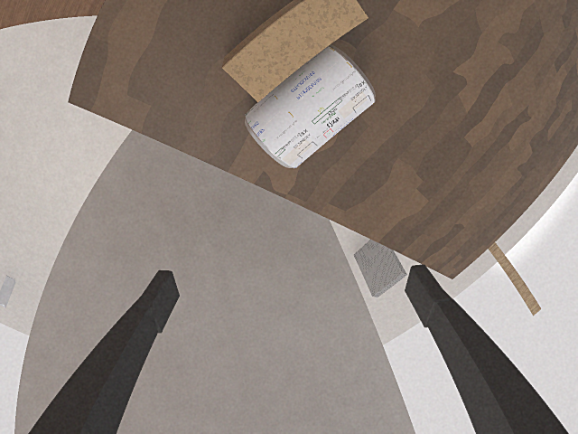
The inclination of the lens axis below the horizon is 46 deg.
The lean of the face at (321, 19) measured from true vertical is 90 deg.
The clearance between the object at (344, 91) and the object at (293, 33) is 0.3 in.
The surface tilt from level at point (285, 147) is 3 deg.
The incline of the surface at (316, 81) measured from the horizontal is 43 deg.
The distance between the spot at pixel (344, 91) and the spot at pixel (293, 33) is 2.5 in.
